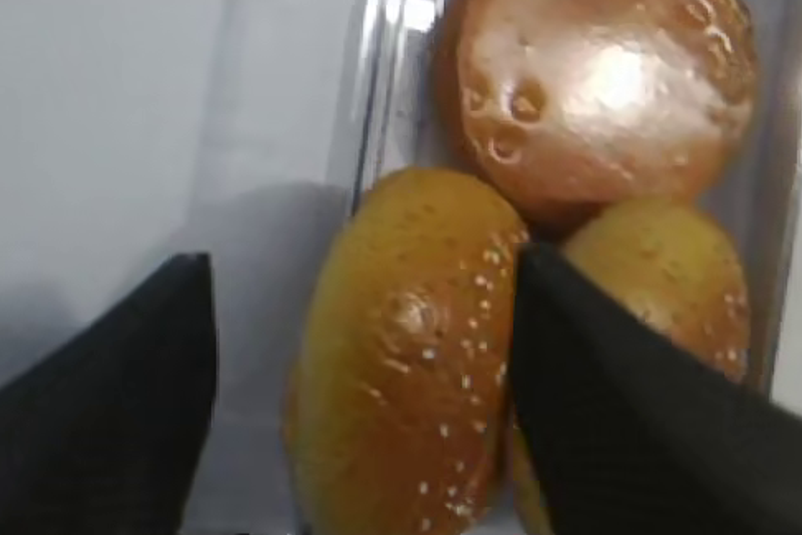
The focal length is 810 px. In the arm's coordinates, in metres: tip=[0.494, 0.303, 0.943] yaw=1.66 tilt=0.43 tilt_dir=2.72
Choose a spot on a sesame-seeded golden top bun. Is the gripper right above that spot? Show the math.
Sesame-seeded golden top bun: pixel (406, 380)
Where the gripper would land: (313, 291)
Offset right in the image ~ 0.017 m
Offset up in the image ~ -0.017 m
Image right, in the arm's axes = (cos(yaw), sin(yaw)) = (cos(1.66), sin(1.66)) = (-0.089, 0.996)
Image up, in the arm's axes = (-sin(yaw), cos(yaw)) = (-0.996, -0.089)
Move = offset right * image right + offset up * image up = 0.017 * (-0.089, 0.996) + (-0.017) * (-0.996, -0.089) = (0.015, 0.018) m
Goal = tip + move = (0.494, 0.303) + (0.015, 0.018) = (0.509, 0.321) m
Distance to move = sqrt(0.015**2 + 0.018**2) = 0.023 m
Lined up (within 0.02 m)? 0.023 >= 0.02, so no
